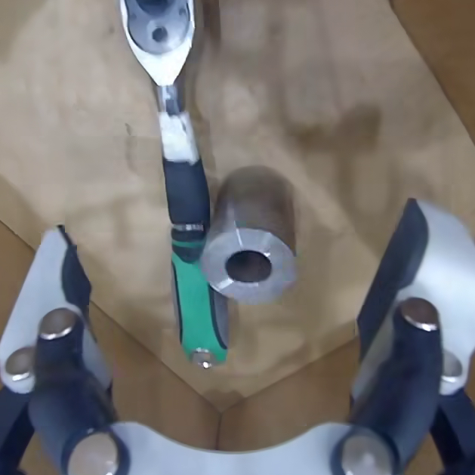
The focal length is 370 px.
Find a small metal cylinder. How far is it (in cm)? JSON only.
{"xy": [249, 247], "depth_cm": 14.7}
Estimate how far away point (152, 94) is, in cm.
17.0
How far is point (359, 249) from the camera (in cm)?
20.0
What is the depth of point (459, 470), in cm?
7.0
